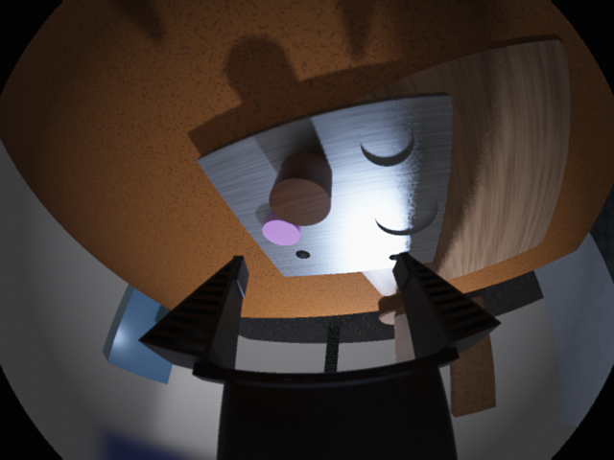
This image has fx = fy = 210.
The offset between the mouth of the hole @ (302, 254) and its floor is 0.7 cm.
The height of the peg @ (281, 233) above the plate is 0.8 cm.
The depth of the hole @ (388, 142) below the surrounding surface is 0.3 cm.
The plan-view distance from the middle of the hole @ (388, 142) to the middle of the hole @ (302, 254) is 13.1 cm.
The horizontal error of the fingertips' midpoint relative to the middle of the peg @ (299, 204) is 2.7 cm.
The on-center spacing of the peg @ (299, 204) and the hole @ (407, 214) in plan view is 8.2 cm.
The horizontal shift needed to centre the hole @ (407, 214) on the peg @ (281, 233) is 10.1 cm.
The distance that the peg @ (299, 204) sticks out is 2.9 cm.
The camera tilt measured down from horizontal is 41°.
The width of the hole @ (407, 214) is 5.2 cm.
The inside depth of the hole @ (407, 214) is 0.3 cm.
